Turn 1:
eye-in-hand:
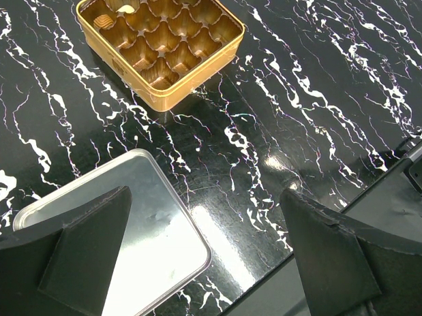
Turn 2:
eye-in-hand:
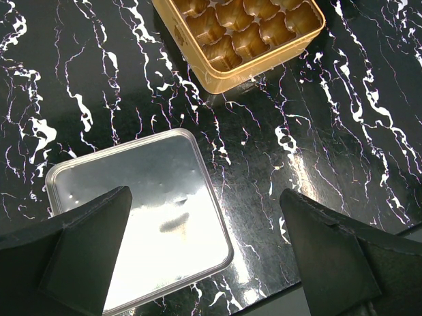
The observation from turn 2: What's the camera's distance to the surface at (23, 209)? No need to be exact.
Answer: approx. 30 centimetres
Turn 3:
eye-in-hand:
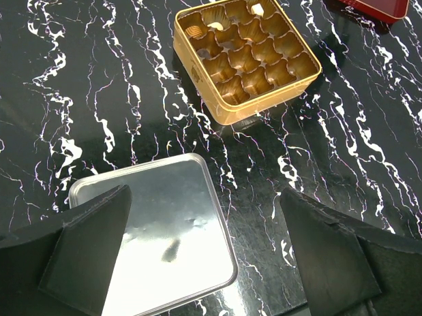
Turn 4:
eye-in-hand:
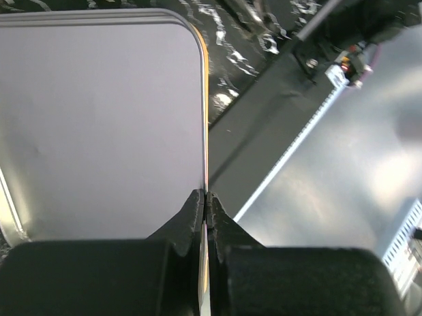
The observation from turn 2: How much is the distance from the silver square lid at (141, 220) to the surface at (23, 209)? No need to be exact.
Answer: approx. 13 centimetres
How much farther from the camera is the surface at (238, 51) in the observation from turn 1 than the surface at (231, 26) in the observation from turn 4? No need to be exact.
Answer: 6 centimetres
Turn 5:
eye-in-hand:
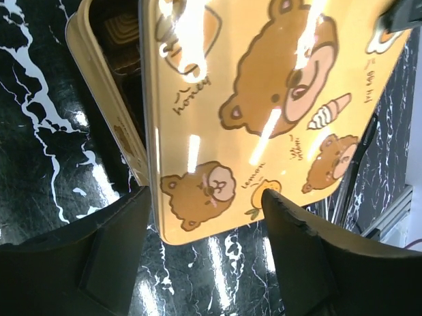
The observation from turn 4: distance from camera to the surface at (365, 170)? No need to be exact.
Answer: approx. 52 centimetres
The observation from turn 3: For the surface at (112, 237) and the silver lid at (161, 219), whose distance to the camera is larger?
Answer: the silver lid at (161, 219)
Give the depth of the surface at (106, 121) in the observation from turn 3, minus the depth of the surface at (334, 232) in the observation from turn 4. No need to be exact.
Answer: -10 centimetres
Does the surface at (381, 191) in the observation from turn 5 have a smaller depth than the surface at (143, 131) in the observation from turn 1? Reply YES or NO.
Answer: NO
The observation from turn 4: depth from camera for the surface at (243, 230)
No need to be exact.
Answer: approx. 9 centimetres
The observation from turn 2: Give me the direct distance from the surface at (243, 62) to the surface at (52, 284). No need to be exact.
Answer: approx. 31 centimetres
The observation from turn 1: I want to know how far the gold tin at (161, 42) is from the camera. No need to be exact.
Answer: approx. 40 centimetres
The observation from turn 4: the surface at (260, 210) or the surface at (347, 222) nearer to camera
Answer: the surface at (260, 210)
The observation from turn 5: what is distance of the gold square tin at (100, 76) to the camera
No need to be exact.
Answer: approx. 16 centimetres
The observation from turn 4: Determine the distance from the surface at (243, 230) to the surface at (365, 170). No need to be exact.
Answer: approx. 52 centimetres
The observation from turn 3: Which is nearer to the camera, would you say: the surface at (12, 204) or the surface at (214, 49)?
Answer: the surface at (12, 204)
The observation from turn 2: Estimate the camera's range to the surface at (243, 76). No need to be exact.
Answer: approx. 36 centimetres
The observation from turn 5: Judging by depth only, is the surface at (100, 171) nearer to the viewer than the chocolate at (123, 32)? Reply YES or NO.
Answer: NO
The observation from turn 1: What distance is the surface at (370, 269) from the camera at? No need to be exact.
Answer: approx. 7 centimetres
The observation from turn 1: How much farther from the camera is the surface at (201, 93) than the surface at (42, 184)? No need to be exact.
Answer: approx. 8 centimetres
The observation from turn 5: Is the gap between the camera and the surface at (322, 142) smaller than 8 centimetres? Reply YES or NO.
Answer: NO
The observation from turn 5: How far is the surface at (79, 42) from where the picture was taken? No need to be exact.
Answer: approx. 16 centimetres
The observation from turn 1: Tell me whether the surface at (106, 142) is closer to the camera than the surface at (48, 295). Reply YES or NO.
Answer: NO
